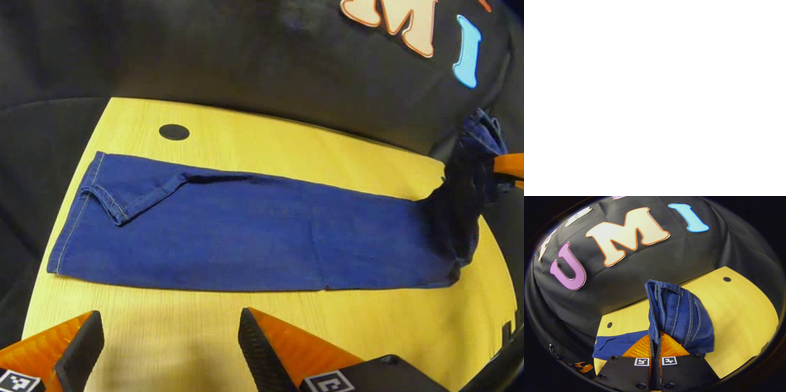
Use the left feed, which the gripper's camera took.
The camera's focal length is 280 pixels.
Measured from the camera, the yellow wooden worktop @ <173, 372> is 195 mm away.
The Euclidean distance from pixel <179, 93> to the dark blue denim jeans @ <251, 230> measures 381 mm.
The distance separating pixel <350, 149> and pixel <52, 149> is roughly 718 mm.
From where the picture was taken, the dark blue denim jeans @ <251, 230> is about 359 mm away.
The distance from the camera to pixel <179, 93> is 535 mm.
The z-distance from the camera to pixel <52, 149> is 507 mm.
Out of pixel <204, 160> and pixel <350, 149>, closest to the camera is pixel <204, 160>.
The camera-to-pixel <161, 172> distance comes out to 375 mm.
